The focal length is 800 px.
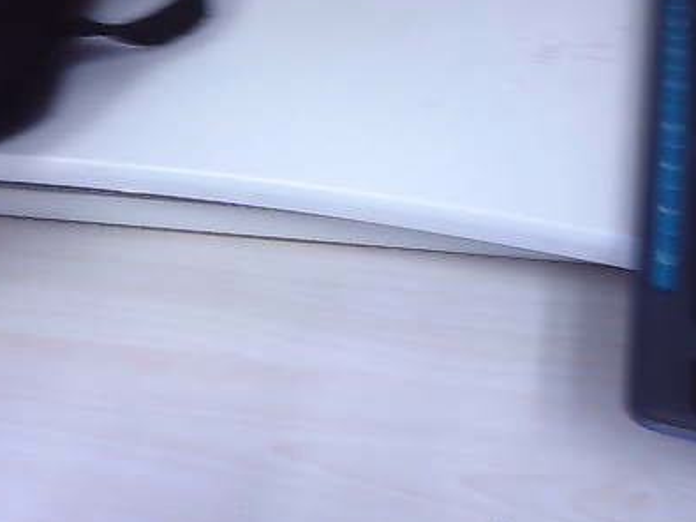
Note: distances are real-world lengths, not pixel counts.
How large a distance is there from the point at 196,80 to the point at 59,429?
0.589 feet

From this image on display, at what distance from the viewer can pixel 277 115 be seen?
14.85 inches

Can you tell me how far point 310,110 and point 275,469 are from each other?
164mm

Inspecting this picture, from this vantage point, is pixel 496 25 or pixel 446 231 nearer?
pixel 446 231

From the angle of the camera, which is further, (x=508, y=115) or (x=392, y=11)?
(x=392, y=11)

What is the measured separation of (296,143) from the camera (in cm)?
36.1

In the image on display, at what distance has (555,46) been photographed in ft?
1.255

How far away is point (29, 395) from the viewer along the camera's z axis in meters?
0.358

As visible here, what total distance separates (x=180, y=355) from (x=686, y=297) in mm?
213

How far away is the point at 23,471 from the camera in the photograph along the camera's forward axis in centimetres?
33.2

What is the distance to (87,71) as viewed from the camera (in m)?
0.423

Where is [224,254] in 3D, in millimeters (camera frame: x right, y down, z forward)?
(-62, -3, 400)

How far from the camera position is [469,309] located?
1.169 ft

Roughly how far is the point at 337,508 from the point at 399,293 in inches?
4.12

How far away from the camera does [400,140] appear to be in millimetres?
353

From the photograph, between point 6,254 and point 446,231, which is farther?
point 6,254

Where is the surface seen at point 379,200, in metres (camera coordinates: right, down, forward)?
(0.013, -0.025, 0.332)

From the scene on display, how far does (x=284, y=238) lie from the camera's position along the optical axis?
1.310ft

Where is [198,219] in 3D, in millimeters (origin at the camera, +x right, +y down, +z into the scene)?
(-74, -20, 394)

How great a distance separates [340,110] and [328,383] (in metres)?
0.127

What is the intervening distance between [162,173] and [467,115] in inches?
5.52
